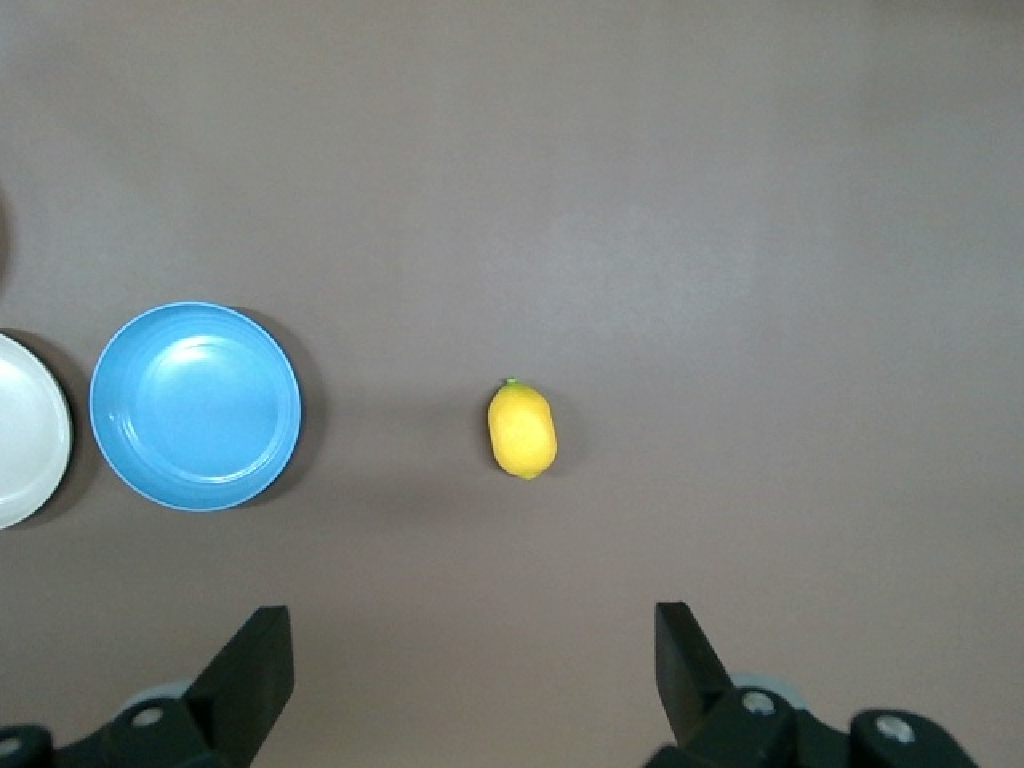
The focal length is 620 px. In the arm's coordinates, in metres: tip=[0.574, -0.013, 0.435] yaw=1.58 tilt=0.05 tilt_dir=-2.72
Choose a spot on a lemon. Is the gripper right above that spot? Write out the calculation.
Lemon: at (520, 424)
Going straight down, the gripper lands at: (507, 422)
Error right in the picture ≈ 0.012 m
Error up in the picture ≈ -0.002 m
Picture right, in the arm's axes = (cos(yaw), sin(yaw)) = (cos(1.58), sin(1.58)) = (-0.009, 1.000)
Picture up, in the arm's axes = (-sin(yaw), cos(yaw)) = (-1.000, -0.009)
Move = error right × picture right + error up × picture up = 0.012 × (-0.009, 1.000) + (-0.002) × (-1.000, -0.009) = (0.002, 0.012) m
Goal = tip + move = (0.574, -0.013) + (0.002, 0.012) = (0.576, -0.001) m
Length of the move = √(0.002² + 0.012²) = 0.012 m
Lined up (within 0.02 m)? 0.012 < 0.02, so yes
